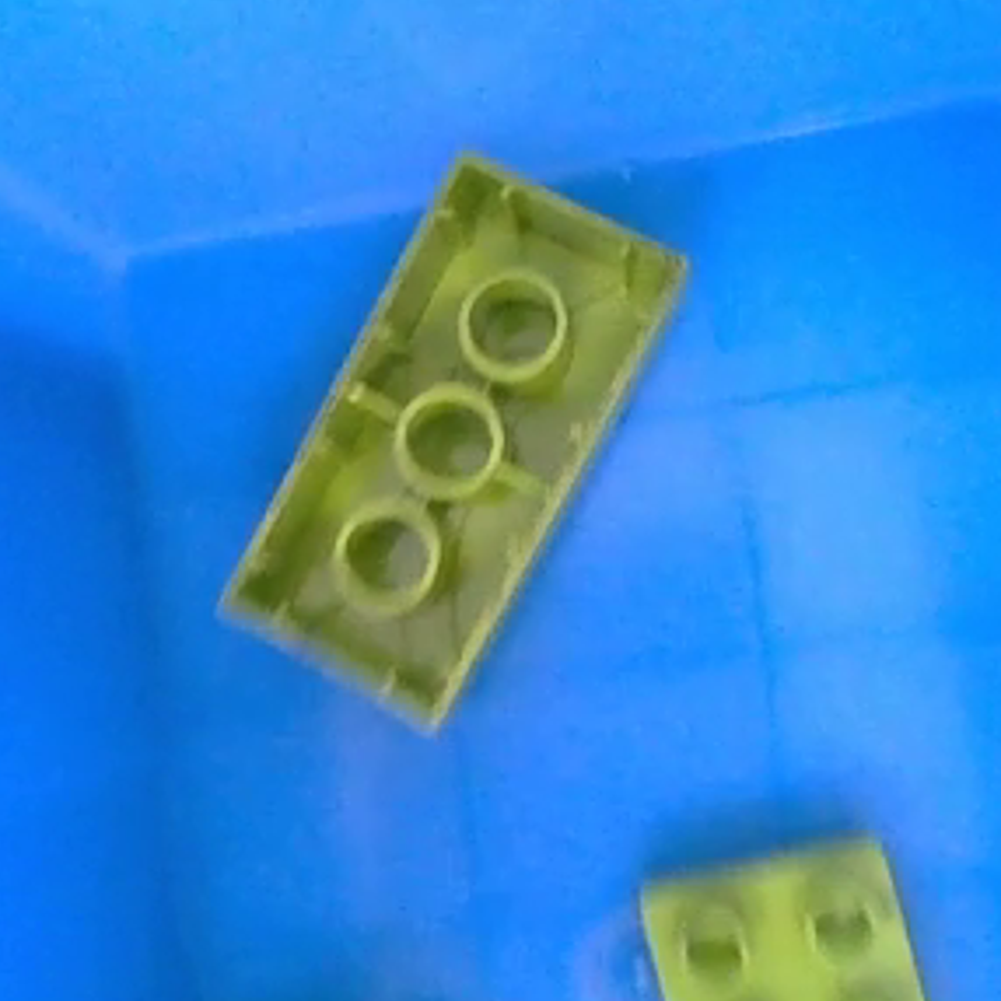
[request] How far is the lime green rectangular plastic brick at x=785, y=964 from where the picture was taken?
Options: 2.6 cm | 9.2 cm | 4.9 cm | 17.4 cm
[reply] 17.4 cm
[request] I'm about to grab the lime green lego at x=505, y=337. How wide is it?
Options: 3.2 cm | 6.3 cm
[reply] 3.2 cm
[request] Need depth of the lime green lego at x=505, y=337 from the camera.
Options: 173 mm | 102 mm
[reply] 173 mm
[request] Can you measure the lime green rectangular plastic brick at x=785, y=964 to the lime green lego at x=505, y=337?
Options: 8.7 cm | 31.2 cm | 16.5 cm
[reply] 8.7 cm
